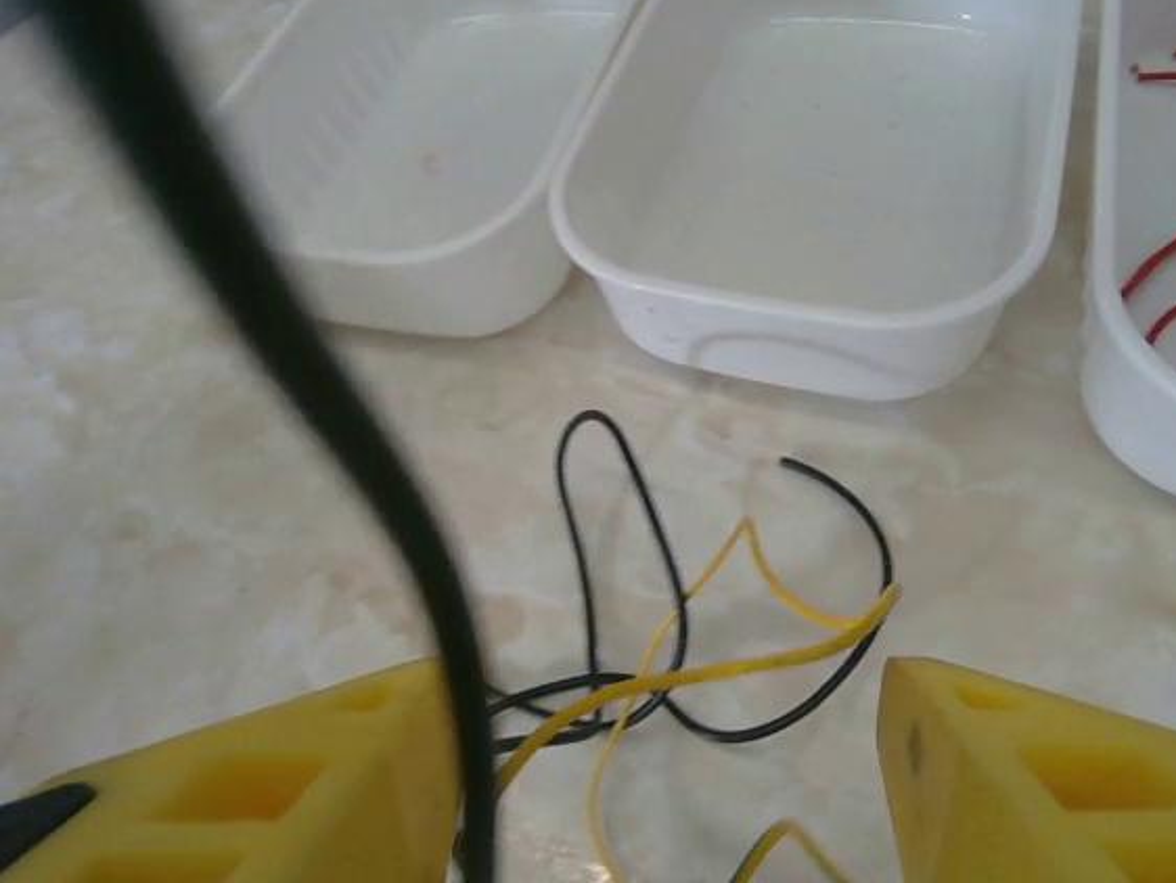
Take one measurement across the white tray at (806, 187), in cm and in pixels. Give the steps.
True span ≈ 16.1 cm
Edges: (597, 99), (1062, 157)
Span in the image = √((1062 − 597)² + (157 − 99)²) = 469 px
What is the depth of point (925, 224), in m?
0.329
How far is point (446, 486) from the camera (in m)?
0.300
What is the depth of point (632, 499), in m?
0.287
